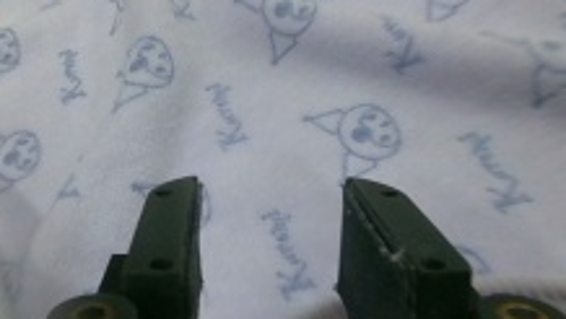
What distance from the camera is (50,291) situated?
0.582 feet

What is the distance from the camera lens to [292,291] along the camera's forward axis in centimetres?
16.7

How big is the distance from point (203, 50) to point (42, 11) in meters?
0.09

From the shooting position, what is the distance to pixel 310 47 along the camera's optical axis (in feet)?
0.69

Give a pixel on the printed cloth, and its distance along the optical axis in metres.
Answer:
[450,45], 0.204 metres

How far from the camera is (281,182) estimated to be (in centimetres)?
18.9

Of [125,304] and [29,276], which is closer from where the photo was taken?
[125,304]

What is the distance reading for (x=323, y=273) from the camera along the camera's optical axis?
16.9cm

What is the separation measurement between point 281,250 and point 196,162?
0.05 metres

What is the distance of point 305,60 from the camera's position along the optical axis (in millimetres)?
211

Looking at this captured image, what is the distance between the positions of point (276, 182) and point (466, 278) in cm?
11.7

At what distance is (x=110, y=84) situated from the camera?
0.729 feet

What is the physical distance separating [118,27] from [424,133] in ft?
0.44

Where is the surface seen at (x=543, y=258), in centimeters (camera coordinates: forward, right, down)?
(16.7, 7.4, 2.8)

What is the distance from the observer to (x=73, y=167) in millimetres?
205

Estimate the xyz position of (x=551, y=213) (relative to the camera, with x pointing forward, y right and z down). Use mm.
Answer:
(175, 78, 16)

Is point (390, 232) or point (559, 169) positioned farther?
point (559, 169)

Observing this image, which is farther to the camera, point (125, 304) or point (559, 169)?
point (559, 169)
